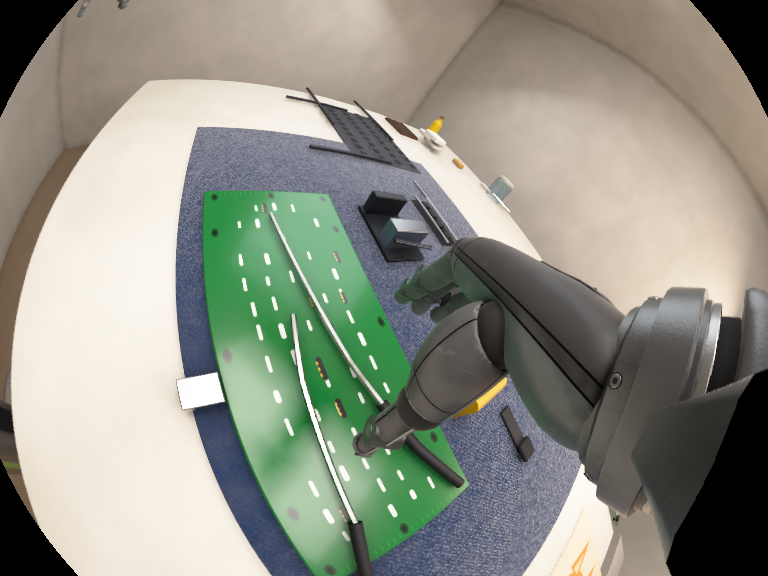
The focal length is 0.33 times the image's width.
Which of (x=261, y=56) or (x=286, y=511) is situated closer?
(x=286, y=511)

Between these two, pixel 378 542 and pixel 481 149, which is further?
pixel 481 149

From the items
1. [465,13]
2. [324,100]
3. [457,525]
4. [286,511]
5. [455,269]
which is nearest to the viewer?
[455,269]

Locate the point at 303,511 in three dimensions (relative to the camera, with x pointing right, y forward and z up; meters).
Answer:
(-0.100, 0.216, -0.277)

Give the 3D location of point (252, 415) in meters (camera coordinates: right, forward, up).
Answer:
(-0.166, 0.261, -0.161)

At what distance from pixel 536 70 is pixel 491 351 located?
249.3cm

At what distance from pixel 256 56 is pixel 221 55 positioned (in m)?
0.29

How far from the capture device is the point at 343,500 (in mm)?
238

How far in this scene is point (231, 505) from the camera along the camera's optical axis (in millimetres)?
183

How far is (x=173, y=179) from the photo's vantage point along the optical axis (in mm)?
384

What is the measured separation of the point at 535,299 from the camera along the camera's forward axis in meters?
0.07

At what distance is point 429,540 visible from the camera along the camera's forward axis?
0.829 feet

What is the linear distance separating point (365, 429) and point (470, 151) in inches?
93.82

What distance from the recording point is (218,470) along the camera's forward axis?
202mm

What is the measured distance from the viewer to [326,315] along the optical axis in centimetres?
40.2

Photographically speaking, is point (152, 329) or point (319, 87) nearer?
point (152, 329)

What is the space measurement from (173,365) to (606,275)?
2.08m

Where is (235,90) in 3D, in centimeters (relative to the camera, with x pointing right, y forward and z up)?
(-66.1, 74.4, 87.9)

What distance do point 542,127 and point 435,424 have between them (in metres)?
2.20

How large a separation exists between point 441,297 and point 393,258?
34.1 centimetres

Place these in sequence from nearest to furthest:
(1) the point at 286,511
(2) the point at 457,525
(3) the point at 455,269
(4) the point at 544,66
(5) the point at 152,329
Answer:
(3) the point at 455,269 → (1) the point at 286,511 → (5) the point at 152,329 → (2) the point at 457,525 → (4) the point at 544,66

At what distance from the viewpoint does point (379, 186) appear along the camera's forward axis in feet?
2.46

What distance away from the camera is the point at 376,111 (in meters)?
2.20
